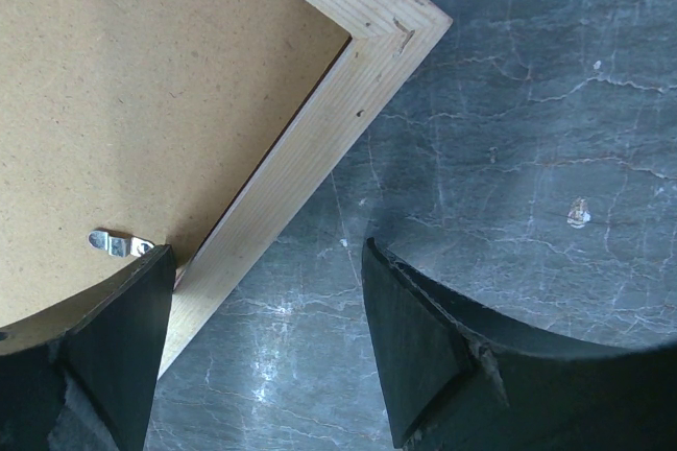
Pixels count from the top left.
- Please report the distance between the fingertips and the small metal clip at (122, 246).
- 0.049 metres
